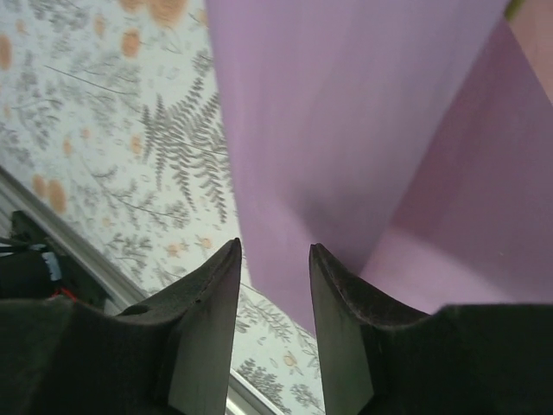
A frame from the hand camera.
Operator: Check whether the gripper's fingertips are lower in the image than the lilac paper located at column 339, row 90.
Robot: yes
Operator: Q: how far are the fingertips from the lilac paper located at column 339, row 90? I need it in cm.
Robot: 9.9 cm
